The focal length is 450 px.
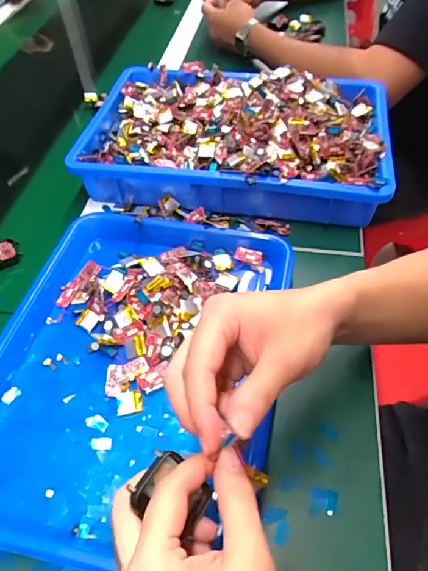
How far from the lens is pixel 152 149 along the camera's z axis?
1.860 ft

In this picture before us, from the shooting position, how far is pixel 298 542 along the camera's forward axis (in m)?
0.321

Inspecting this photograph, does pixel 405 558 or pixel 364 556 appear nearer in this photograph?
pixel 364 556

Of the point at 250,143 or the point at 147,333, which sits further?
the point at 250,143

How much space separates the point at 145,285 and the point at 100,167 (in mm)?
160

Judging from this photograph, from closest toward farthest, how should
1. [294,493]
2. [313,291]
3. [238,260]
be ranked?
[313,291] → [294,493] → [238,260]

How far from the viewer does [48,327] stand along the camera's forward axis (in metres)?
0.440

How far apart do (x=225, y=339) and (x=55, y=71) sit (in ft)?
4.227

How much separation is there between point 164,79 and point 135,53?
0.523 metres

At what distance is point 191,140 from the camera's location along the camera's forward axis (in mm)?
541

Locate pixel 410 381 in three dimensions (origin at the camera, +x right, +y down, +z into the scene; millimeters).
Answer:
(322, 158, 733)

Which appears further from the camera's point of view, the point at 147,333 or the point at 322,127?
the point at 322,127

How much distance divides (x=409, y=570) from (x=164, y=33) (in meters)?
1.087

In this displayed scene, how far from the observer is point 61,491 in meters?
0.340

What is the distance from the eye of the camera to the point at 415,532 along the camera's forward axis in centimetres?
41.8

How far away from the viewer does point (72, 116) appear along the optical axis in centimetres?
137.0

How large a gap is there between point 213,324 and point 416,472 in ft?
1.103

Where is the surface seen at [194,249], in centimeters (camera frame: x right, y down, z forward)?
(-2.2, -4.0, 49.3)

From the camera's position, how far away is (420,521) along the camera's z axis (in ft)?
1.383

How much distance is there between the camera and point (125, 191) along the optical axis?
21.30 inches

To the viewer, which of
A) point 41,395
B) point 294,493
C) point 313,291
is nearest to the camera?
point 313,291

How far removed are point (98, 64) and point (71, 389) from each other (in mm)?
1246

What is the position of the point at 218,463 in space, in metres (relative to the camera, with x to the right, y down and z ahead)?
(0.003, 0.099, 0.247)
